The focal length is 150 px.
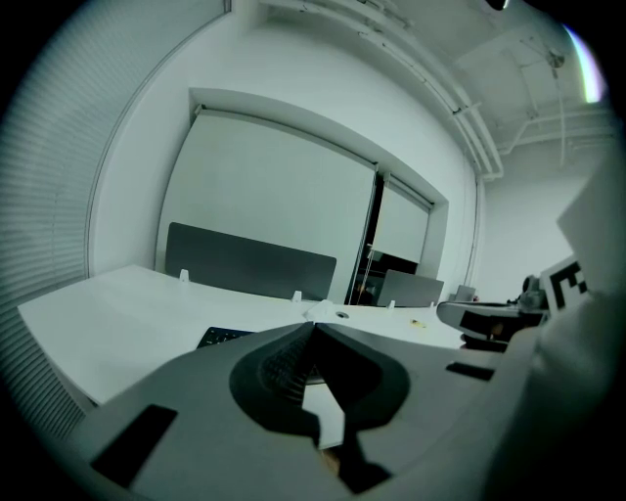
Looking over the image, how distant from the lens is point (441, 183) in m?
1.067

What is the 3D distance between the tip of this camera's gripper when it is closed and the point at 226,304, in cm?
53.1

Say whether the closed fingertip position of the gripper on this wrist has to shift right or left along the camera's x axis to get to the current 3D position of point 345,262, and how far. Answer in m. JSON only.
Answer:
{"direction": "right", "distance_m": 0.211}

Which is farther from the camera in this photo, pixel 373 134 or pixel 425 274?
pixel 425 274

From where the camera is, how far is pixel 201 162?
0.653 metres

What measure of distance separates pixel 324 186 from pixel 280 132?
44.5cm

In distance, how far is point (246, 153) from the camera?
724mm

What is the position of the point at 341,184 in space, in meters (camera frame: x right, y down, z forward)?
(0.188, -0.434, 0.917)

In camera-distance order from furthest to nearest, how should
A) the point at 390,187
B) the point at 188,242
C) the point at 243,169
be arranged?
the point at 390,187 → the point at 243,169 → the point at 188,242

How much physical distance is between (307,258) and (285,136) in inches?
30.19

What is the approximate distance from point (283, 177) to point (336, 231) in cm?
46.8

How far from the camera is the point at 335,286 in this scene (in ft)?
3.199

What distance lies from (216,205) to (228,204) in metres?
0.068

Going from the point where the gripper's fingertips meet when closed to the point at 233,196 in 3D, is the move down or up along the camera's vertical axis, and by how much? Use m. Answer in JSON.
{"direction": "up", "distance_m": 0.353}

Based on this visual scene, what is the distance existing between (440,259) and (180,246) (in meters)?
1.913

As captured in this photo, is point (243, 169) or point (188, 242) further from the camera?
point (243, 169)

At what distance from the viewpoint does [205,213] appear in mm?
698

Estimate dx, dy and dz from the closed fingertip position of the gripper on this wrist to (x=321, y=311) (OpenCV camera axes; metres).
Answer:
(0.026, 0.209, 0.489)

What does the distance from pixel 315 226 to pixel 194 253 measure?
2.159 ft

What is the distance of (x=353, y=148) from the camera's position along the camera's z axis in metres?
0.897

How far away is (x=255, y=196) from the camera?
2.528 ft

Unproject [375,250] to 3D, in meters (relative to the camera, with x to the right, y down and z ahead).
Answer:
(0.491, 0.007, 1.124)

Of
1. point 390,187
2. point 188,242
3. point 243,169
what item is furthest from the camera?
point 390,187

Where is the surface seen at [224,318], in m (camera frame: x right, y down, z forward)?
(-0.287, 0.221, 0.410)

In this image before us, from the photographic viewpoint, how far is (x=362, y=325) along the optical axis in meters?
0.592

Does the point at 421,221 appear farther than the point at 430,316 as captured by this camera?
Yes

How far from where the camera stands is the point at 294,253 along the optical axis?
66.5cm
